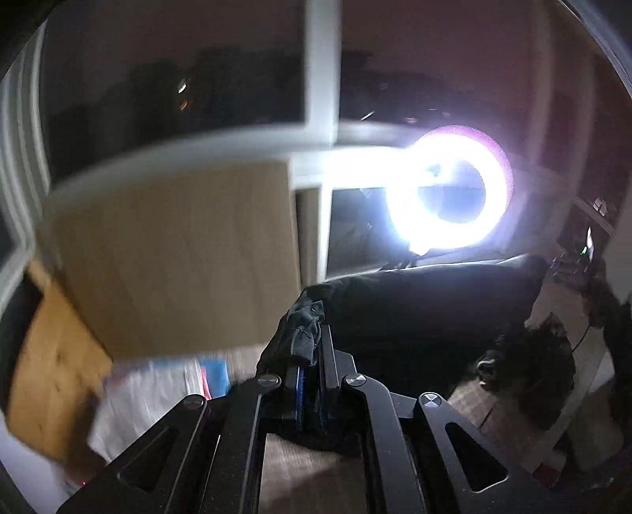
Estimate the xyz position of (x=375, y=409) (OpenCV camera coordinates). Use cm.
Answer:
(1.7, 3.8, 5.6)

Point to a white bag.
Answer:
(145, 399)

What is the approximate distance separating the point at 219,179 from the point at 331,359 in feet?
0.93

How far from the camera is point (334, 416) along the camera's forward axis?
6.2 cm

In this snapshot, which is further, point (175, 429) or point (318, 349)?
point (318, 349)

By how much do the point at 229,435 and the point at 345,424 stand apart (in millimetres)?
34

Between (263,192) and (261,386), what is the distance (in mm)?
285

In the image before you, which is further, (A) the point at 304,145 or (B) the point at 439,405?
(A) the point at 304,145

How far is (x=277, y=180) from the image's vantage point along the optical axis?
1.013ft

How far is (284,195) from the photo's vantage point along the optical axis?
0.32 meters

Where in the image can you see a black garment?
(427, 317)

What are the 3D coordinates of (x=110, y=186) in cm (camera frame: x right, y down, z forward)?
(-28.7, -11.5, 24.2)

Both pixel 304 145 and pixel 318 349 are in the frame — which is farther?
pixel 304 145

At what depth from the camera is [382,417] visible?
0.174ft

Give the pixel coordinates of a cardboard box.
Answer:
(174, 256)

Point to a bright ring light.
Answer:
(445,190)

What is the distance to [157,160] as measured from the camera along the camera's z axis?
0.821 ft

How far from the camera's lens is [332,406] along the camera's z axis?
0.213ft

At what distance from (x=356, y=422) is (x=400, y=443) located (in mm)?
19

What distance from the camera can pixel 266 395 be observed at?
0.218 ft

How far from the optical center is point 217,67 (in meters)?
0.22
